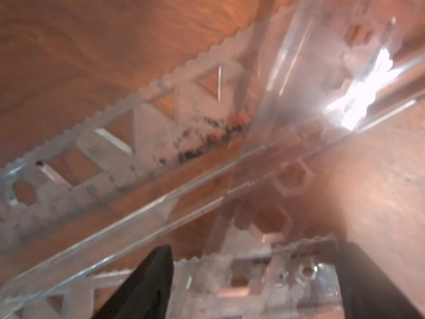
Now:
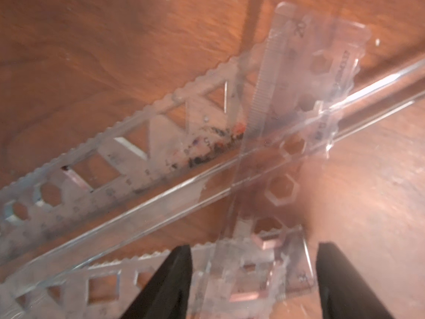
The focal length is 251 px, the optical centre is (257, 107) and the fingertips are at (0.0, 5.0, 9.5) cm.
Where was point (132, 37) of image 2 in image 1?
[112, 14]
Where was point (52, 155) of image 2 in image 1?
[25, 149]
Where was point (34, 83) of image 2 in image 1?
[2, 67]
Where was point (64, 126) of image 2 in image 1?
[37, 117]
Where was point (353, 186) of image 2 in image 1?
[362, 184]
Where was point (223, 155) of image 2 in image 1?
[217, 149]
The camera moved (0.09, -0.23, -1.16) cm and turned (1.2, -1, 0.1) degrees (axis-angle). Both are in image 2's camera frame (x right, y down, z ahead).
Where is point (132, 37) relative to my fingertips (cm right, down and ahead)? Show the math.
Same point in image 1: (112, 14)
Lens distortion: small
Corrected for the turn = (112, 14) rotated by (-1.2, 1, -0.1) degrees = (119, 21)
Disparity in y = 21 - 37 = -16 px
Pixels from centre = 21 - 107 = -86 px
Depth = (focal length × move down - pixels from centre × move ahead) / disparity = (251 × (-0.23) - (-86) × (-1.16)) / (-16) = (-57.73 - 99.76) / (-16) = -157.49 / (-16) = 9.8 cm
Right of the camera ≈ -4.9 cm
Down from the camera ≈ -2.6 cm
Offset = (right, down, depth) - fingertips = (-4.9, -2.6, 9.8) - (0.0, 5.0, 9.5) = (-4.9, -7.6, 0.3) cm
Between the fingers? no
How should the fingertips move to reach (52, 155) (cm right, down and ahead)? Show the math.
Same point in image 1: (25, 149)
Lens distortion: small
Corrected for the turn = (25, 149) rotated by (-1.2, 1, -0.1) degrees = (32, 154)
Disparity in x = 32 - 52 = -20 px
Pixels from centre = 32 - 257 = -225 px
Depth = (focal length × move right - pixels from centre × move ahead) / disparity = (251 × 0.09 - (-225) × (-1.16)) / (-20) = (22.59 - 261) / (-20) = -238.41 / (-20) = 11.9 cm
Right of the camera ≈ -9.7 cm
Down from the camera ≈ 2.1 cm
Offset = (right, down, depth) - fingertips = (-9.7, 2.1, 11.9) - (0.0, 5.0, 9.5) = (-9.7, -2.9, 2.4) cm
Between the fingers? no
